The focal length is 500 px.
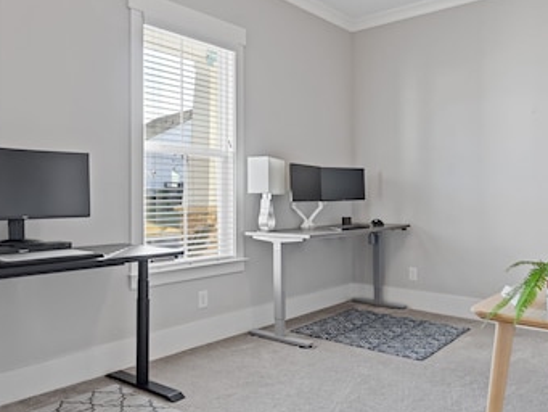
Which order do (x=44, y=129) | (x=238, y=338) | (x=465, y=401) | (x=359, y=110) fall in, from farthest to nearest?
1. (x=359, y=110)
2. (x=238, y=338)
3. (x=44, y=129)
4. (x=465, y=401)

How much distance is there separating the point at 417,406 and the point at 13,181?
2.31m

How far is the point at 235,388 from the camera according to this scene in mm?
2898

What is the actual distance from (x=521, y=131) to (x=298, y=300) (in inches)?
94.7

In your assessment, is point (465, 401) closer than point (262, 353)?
Yes

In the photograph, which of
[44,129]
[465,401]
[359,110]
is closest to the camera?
[465,401]

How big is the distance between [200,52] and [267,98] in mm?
689

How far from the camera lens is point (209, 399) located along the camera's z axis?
2756 millimetres

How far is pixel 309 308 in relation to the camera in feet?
14.9

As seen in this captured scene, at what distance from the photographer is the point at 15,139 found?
9.56 feet

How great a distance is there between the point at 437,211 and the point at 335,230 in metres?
1.08

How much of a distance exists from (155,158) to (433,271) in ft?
8.46

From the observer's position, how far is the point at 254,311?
410 cm

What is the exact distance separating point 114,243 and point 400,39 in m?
3.13

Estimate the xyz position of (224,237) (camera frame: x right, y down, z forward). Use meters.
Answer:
(-0.36, 0.24, 3.98)

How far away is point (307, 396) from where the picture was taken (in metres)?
2.72

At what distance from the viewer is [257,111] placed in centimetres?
412

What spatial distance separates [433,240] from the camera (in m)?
4.40

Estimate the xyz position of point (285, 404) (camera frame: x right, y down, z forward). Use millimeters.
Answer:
(74, 1034, 2632)

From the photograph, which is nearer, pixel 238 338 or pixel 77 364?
pixel 77 364

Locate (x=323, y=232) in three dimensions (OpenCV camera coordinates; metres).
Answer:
(0.40, 0.20, 3.81)

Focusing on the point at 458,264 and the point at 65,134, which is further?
the point at 458,264

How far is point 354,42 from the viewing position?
5003 mm
